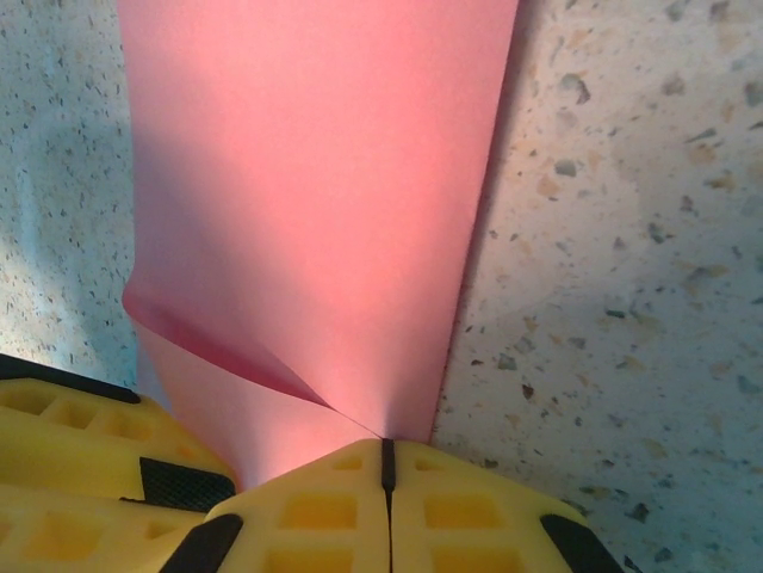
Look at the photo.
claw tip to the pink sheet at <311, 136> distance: 7 centimeters
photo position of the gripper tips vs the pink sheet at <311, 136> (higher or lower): lower
